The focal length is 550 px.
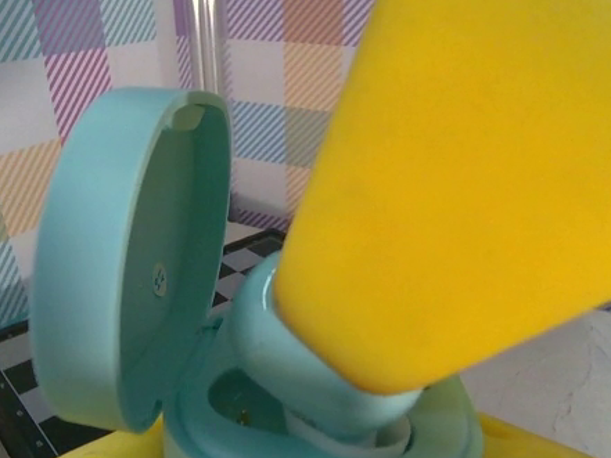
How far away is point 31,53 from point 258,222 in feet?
1.363

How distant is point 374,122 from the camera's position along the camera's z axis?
0.127 ft

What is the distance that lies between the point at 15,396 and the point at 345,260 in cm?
45.6

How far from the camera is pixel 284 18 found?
73.5 centimetres

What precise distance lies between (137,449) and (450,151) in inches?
2.21

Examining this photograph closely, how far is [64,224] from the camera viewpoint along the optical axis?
49 mm

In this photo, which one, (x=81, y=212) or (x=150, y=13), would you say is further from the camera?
(x=150, y=13)

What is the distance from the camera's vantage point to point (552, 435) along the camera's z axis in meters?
0.433

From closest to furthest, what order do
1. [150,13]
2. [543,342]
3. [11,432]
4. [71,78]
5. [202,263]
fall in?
[202,263] → [11,432] → [543,342] → [71,78] → [150,13]

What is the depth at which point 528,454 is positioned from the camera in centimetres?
6.7

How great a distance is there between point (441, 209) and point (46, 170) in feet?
2.131

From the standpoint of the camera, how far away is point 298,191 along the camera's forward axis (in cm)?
83.1

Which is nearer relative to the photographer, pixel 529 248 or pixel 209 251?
pixel 529 248

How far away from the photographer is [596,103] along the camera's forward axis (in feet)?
0.110

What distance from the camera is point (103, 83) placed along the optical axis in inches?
26.01

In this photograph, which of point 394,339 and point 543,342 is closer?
point 394,339

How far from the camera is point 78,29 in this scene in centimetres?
61.5

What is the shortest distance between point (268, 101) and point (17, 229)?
376mm

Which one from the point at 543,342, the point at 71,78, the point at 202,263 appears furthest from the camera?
the point at 71,78

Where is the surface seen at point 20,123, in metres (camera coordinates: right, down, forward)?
(-0.298, -0.110, 0.573)

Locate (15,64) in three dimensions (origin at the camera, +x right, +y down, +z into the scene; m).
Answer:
(-0.294, -0.167, 0.558)

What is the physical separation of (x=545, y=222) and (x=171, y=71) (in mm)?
783

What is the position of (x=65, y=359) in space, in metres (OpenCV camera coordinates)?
(-0.023, 0.013, 0.052)
